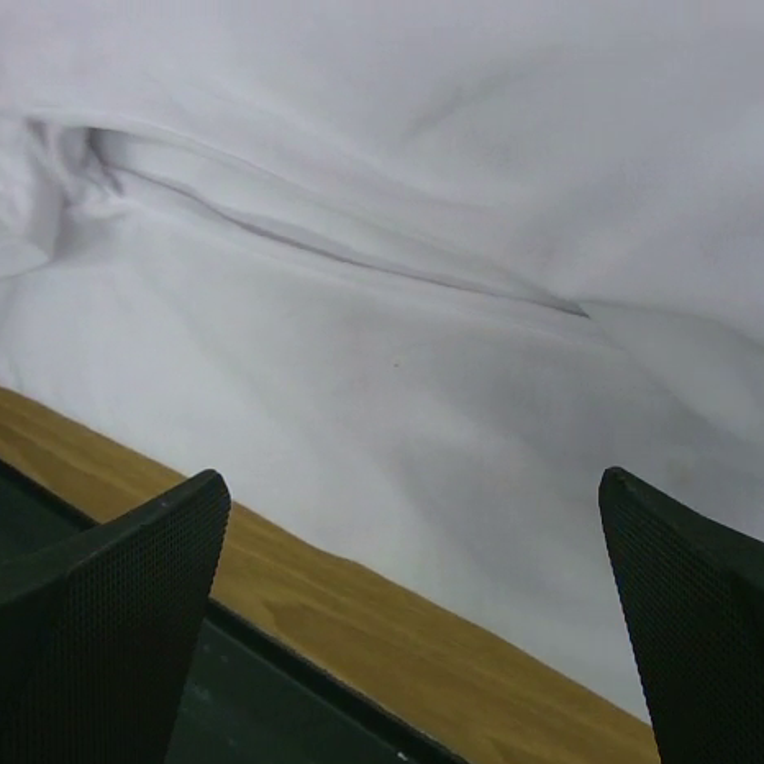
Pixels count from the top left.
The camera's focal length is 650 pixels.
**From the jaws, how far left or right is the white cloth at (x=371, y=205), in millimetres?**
Something like 13 mm to the left.

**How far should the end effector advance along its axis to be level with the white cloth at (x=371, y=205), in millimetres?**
Roughly 87 mm ahead of the tips.

